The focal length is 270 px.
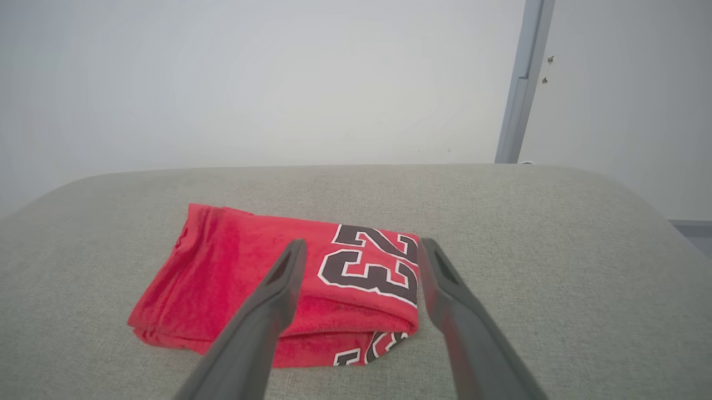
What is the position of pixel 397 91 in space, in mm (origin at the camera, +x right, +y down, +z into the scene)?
(92, -226, 587)

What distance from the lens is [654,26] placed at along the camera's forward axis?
0.498 m

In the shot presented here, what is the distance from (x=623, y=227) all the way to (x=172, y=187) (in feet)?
2.058

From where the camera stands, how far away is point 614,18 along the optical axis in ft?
1.644

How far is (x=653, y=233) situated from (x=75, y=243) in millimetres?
697

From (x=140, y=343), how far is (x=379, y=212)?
0.867 ft

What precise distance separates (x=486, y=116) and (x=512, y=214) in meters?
0.342

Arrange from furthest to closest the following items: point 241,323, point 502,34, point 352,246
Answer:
1. point 502,34
2. point 352,246
3. point 241,323

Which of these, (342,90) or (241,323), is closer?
(241,323)

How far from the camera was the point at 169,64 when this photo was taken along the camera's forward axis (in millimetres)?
606

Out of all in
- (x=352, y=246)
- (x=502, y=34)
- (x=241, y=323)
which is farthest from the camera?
(x=502, y=34)

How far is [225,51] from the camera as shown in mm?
579

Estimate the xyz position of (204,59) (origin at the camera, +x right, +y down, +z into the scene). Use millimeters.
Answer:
(-326, -300, 592)

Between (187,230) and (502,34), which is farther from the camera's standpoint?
(502,34)

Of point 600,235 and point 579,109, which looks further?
point 579,109

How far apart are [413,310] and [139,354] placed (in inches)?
9.02

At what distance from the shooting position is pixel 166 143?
28.35 inches

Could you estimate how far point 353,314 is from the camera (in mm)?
186

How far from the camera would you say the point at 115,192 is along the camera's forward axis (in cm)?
48.1

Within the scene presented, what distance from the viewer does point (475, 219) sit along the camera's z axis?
0.320 meters

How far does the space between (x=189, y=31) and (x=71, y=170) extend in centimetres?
63.0

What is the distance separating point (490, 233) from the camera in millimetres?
299

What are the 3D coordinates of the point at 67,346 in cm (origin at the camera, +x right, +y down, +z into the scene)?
(-26.1, 13.5, 23.7)
